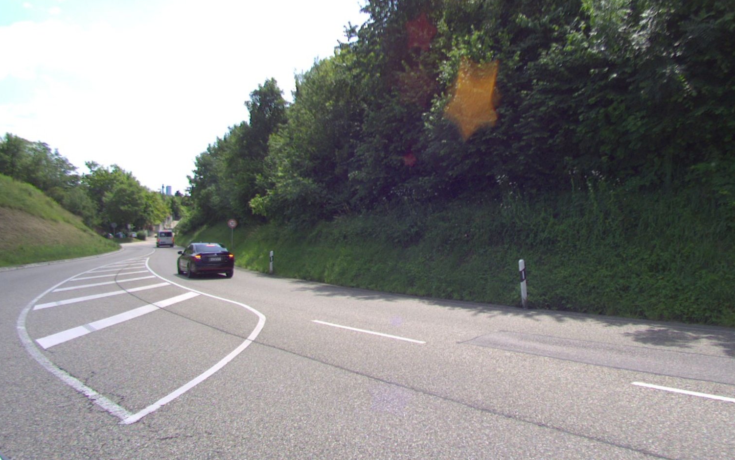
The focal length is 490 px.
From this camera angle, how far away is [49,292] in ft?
56.5

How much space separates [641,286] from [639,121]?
3820 mm

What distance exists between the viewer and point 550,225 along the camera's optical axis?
12.6 meters

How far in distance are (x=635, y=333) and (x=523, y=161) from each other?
6.17 metres

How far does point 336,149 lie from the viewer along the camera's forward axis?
86.6 ft

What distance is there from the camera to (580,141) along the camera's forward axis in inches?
486

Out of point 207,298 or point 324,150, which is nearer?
point 207,298

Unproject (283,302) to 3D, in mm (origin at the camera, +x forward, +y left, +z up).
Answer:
(13873, 2336, -1990)

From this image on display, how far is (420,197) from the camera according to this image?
18107mm

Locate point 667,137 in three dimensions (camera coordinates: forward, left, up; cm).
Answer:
(1122, -716, 214)

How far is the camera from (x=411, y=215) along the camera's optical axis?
705 inches

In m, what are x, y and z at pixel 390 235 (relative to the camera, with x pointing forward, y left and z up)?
(17.49, -0.85, -0.20)

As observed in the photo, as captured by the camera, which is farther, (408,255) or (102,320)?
(408,255)

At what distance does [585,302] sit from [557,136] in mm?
4986

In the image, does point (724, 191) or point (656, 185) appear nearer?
point (724, 191)

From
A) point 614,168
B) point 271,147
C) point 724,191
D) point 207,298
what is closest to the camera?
point 724,191

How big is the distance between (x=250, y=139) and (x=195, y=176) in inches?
1206

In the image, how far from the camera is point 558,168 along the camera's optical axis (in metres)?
13.5

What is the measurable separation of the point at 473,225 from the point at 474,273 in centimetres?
183

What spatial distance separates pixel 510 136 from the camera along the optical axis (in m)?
13.9

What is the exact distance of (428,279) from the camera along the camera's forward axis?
14.6 meters

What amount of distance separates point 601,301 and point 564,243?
210cm

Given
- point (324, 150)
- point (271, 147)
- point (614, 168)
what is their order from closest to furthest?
point (614, 168), point (324, 150), point (271, 147)
